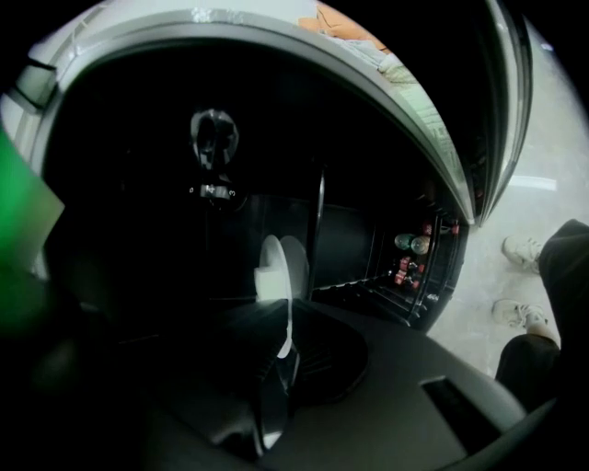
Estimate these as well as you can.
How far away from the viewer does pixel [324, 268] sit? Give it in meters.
0.444 meters.
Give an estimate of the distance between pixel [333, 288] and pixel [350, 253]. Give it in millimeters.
139 millimeters.
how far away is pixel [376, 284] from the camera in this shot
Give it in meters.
0.502 meters.
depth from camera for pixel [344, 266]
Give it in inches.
18.6 inches.
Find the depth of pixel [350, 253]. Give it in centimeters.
46.9 centimeters.
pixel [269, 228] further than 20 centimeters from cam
Yes.
